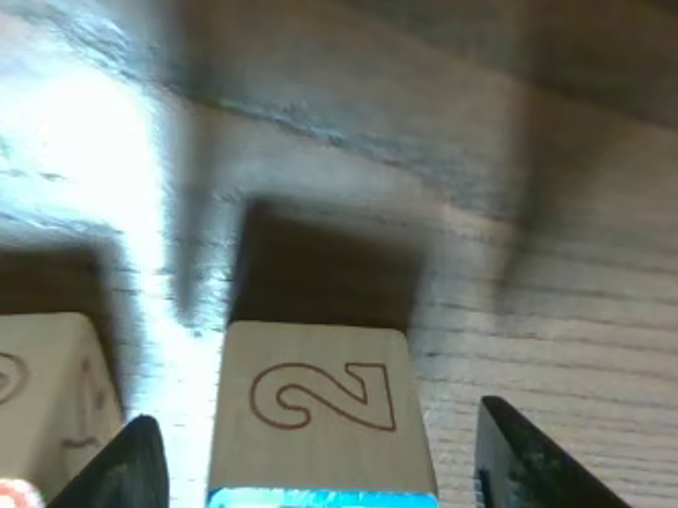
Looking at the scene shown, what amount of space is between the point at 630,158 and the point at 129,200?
7.0 cm

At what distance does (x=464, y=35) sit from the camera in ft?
0.26

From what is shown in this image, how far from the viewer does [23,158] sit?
8.6cm

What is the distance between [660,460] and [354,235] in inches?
3.27

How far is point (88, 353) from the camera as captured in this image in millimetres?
102

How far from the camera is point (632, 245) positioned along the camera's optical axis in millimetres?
102

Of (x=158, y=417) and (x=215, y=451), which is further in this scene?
(x=158, y=417)

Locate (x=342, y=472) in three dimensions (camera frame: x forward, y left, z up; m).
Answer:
(0.085, 0.000, -0.028)

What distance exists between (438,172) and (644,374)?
5.8 centimetres

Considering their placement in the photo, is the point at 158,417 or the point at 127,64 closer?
the point at 127,64

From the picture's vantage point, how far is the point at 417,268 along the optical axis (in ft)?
0.33

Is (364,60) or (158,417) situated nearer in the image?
(364,60)

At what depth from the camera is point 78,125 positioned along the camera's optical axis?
0.275ft

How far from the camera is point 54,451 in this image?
3.43 inches

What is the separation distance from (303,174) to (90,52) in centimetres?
3.1

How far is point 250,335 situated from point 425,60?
0.05m

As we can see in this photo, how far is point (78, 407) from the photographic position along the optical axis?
0.10m

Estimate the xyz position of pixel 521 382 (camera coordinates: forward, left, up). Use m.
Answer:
(0.119, -0.032, -0.022)

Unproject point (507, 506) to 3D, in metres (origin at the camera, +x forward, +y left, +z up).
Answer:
(0.083, -0.020, -0.031)

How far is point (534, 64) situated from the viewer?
0.08 m

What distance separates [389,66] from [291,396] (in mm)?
47
